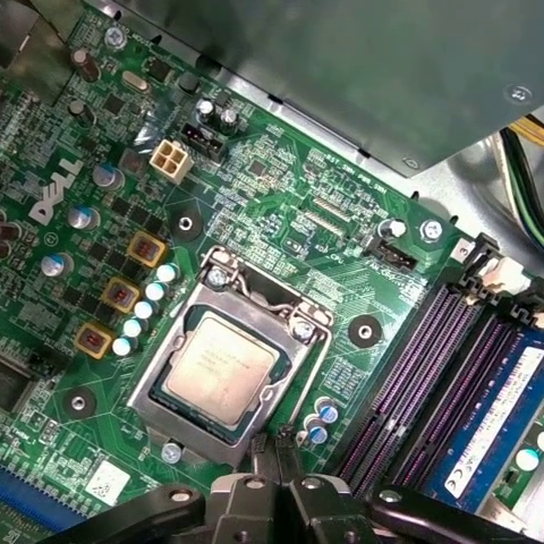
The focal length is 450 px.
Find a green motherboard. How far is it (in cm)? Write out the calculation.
Position in the image: (278, 201)
Edge pixels: (36, 487), (260, 109)
Size in pixels = sqrt((260 - 36)**2 + (487 - 109)**2) = 439 px
Actual size ~ 16.0 cm
Distance from the camera = focal length * actual size / size in pixels = 450 * 16.0 / 439 = 16.4 cm
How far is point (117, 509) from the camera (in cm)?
9.2
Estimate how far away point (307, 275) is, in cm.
16.2
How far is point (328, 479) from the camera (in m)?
0.111
